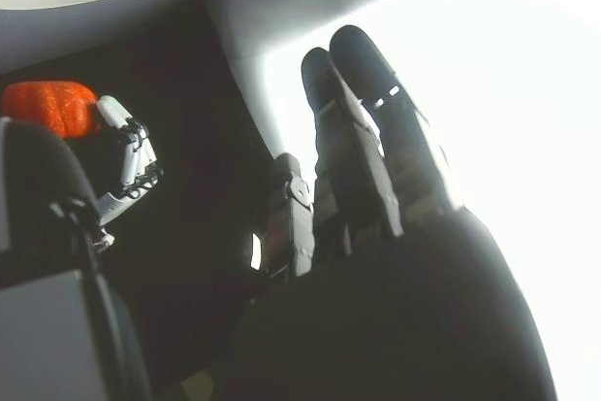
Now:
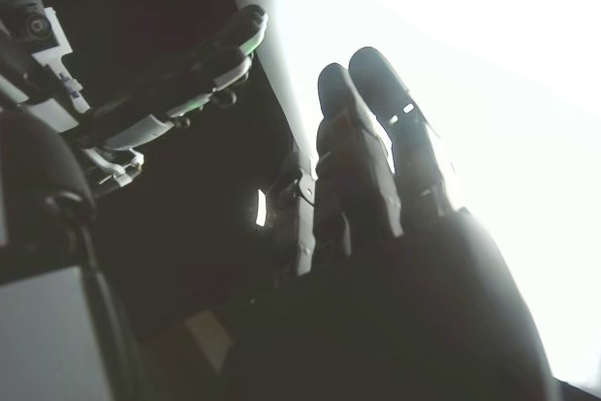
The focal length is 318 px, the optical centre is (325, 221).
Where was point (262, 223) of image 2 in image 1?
[257, 267]
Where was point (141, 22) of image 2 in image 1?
[148, 92]
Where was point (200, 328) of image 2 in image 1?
[195, 390]
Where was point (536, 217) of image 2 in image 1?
[514, 241]
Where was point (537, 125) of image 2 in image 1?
[499, 155]
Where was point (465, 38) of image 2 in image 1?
[426, 86]
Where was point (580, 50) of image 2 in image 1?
[523, 87]
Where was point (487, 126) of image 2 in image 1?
[455, 160]
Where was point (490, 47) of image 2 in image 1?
[448, 91]
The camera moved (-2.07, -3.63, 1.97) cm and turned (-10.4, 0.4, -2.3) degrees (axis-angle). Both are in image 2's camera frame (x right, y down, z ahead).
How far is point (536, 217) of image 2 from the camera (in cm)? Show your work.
In image 1: (514, 241)
Lens distortion: small
Without the rotation = (514, 241) rotated by (10.4, -0.4, 2.3) degrees = (512, 191)
Shift in y = 191 - 217 = -26 px
Pixels from centre = 191 - 221 = -30 px
Depth = (focal length * move down - pixels from centre * move ahead) / shift = (318 * (-3.63) - (-30) * 1.97) / (-26) = (-1154.34 - (-59.1)) / (-26) = -1095.24 / (-26) = 42.1 cm
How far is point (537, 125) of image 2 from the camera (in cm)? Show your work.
In image 1: (499, 155)
Lens distortion: small
Without the rotation = (499, 155) rotated by (10.4, -0.4, 2.3) degrees = (509, 100)
Shift in x = 509 - 537 = -28 px
Pixels from centre = 509 - 325 = 184 px
Depth = (focal length * move right - pixels from centre * move ahead) / shift = (318 * (-2.07) - 184 * 1.97) / (-28) = (-658.26 - 362.48) / (-28) = -1020.74 / (-28) = 36.5 cm
